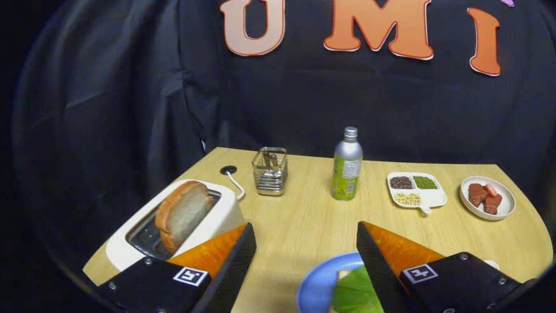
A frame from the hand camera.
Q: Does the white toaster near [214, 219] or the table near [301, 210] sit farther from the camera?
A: The table is more distant.
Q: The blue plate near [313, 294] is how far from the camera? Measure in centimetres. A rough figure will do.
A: It's 24 centimetres away.
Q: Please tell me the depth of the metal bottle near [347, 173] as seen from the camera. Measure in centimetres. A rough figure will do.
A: Somewhere near 43 centimetres.
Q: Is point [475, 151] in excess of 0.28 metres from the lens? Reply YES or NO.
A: YES
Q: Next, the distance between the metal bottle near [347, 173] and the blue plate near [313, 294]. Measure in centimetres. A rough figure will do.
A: 30 centimetres or so.
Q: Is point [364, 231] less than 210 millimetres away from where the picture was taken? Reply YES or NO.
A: YES
